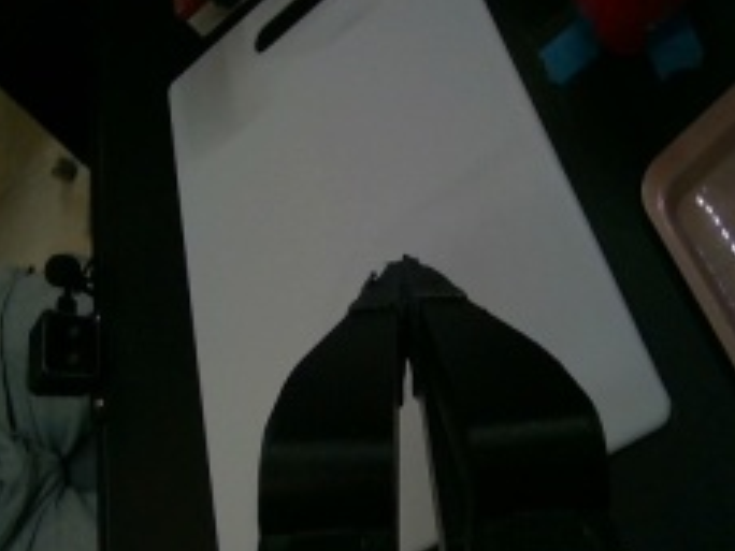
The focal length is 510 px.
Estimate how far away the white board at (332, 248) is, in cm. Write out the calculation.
Real size: about 27.1 cm
Edges: (193, 313), (550, 147)
Size in the image = sqrt((550 - 193)^2 + (313 - 147)^2) = 394 px
Distance = focal length * real size / size in the image = 510 * 27.1 / 394 = 35.1 cm
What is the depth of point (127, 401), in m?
0.394
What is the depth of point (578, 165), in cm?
28.6
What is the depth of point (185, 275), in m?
0.403
